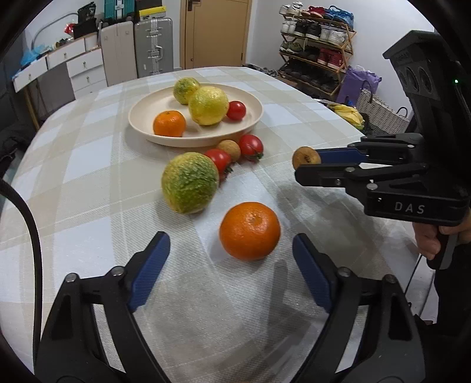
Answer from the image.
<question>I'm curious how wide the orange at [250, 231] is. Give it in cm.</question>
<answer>4.6 centimeters</answer>
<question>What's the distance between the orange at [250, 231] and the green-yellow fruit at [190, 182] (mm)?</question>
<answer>63 millimeters</answer>
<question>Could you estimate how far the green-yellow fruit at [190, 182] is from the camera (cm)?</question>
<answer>14.9 centimeters</answer>
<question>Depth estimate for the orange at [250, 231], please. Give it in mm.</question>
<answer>125 millimeters</answer>
